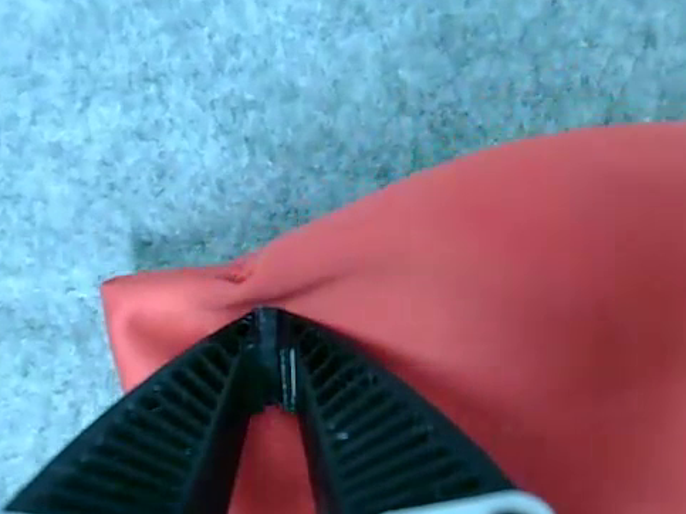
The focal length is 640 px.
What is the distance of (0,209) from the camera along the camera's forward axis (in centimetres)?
12.0

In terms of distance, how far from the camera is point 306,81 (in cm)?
12.0

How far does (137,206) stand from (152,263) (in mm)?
12

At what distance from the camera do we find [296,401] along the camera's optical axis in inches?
4.66

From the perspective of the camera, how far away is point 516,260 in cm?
12.7

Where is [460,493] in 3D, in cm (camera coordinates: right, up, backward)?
(1.5, -3.0, -8.6)

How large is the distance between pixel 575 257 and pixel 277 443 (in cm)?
6.8

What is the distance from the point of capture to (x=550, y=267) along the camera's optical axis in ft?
0.420

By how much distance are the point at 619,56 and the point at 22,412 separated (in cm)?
13.8

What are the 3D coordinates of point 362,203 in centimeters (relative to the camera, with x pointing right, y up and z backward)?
(0.4, 1.0, -12.4)

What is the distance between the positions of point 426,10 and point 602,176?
46mm

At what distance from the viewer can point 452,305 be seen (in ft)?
0.420

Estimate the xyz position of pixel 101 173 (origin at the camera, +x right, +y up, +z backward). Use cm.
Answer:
(-4.6, 1.6, -12.0)

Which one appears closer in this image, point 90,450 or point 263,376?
point 90,450

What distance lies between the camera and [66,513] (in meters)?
0.080

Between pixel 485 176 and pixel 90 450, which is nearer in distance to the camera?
pixel 90 450

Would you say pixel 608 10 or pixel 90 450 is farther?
pixel 608 10

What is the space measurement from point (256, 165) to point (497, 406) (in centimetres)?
6.8

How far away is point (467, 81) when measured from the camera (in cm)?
12.4

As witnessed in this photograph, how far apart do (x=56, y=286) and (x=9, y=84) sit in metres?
0.039

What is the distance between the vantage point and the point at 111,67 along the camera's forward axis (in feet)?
0.378
